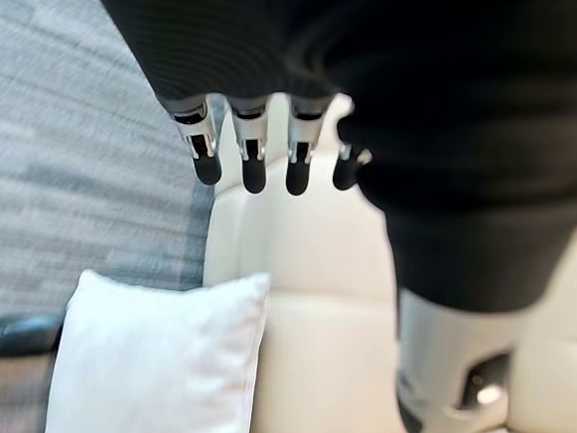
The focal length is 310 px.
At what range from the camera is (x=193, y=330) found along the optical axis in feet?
1.200

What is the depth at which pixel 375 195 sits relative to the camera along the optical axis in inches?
2.42

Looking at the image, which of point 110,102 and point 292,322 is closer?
point 292,322

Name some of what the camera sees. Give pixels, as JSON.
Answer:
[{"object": "white cushion", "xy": [150, 364]}]

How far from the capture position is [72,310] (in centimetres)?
53.7

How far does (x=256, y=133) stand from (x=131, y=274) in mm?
579

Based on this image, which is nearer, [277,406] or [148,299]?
[277,406]

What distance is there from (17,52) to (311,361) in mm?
732

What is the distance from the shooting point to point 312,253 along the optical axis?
16.64 inches

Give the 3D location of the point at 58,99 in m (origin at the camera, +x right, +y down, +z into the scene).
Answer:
(-0.428, -0.216, 0.610)

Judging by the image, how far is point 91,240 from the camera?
0.592 metres

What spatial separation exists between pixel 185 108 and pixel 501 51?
90 millimetres

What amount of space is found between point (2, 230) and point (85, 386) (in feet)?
0.977

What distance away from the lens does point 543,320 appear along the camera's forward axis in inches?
25.41

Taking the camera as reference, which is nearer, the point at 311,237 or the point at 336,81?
the point at 336,81

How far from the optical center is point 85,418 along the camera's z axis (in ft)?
1.358

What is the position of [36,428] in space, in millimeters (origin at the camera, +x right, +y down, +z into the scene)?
(-409, 344, 487)

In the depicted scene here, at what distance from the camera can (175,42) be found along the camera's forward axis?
0.232 feet
